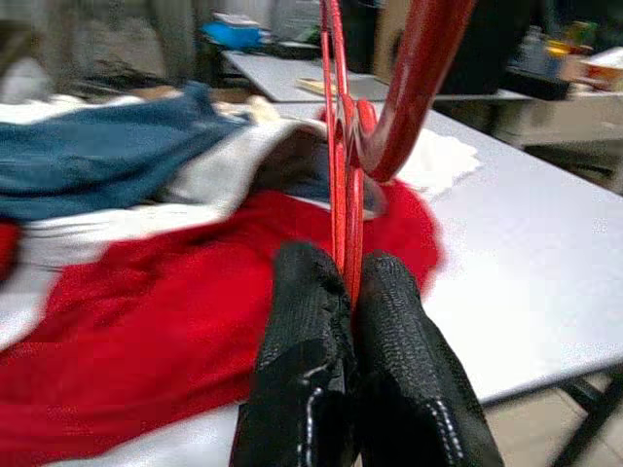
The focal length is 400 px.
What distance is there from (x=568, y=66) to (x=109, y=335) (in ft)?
4.044

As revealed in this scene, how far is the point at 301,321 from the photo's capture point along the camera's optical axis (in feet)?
0.204

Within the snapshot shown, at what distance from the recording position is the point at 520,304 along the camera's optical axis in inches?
11.91

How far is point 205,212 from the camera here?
291mm

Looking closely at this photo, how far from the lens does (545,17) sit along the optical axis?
102.6cm

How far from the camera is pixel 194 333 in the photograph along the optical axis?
0.730ft

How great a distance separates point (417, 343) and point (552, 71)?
47.93 inches

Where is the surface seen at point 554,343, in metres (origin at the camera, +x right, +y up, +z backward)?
(0.164, -0.076, -0.269)

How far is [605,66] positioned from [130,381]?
1.364 m

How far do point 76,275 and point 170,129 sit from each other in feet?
0.625

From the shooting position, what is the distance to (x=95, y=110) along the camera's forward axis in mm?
381

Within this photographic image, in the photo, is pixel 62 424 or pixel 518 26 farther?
pixel 518 26

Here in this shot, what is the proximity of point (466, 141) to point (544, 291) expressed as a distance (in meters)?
0.410

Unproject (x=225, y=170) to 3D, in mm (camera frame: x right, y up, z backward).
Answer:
(-72, 50, -321)

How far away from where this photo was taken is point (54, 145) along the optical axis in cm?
32.4

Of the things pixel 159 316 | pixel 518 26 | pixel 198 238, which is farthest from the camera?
pixel 518 26

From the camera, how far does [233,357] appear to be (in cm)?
21.7

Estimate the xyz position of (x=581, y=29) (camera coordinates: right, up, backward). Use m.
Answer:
(0.690, 0.523, -1.017)

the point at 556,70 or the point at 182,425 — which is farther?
the point at 556,70

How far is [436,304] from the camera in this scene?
295 millimetres

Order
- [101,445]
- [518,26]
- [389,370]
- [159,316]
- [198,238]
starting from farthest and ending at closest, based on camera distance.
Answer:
[518,26] → [198,238] → [159,316] → [101,445] → [389,370]

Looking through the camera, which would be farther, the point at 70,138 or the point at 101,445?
the point at 70,138

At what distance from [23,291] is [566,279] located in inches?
16.58
